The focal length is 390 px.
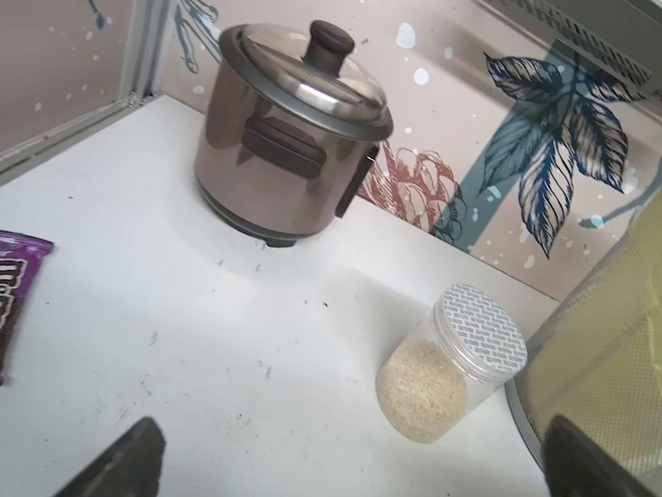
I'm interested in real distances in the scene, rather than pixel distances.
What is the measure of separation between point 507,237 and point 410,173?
0.22 meters

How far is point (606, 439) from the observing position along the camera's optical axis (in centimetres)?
36.2

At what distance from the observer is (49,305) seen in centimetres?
31.3

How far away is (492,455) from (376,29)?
1.760 ft

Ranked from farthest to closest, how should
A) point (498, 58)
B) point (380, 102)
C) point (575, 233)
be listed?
point (575, 233), point (498, 58), point (380, 102)

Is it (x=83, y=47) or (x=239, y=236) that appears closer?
(x=239, y=236)

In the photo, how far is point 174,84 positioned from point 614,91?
2.298 ft

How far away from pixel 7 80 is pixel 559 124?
0.73 meters

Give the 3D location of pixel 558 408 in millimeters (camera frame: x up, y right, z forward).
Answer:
(-152, 235, 402)

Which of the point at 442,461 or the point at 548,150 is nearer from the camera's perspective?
the point at 442,461

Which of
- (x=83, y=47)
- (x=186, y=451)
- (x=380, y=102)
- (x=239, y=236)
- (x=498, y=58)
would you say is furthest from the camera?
(x=498, y=58)

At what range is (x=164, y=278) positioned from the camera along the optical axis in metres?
0.37

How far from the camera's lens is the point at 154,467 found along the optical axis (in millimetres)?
99

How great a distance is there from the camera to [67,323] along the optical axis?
0.31 meters

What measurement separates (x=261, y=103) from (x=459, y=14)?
368mm

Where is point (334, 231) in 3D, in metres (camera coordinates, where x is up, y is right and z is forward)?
(0.025, 0.006, 0.552)

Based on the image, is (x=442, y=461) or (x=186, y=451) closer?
(x=186, y=451)

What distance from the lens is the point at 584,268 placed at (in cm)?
72.7

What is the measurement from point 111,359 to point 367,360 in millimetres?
233

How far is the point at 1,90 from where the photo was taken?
0.41m

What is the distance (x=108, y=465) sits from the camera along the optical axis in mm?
84

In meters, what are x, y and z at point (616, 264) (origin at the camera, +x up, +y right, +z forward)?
(-0.014, 0.289, 0.379)

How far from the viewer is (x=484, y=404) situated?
0.45m
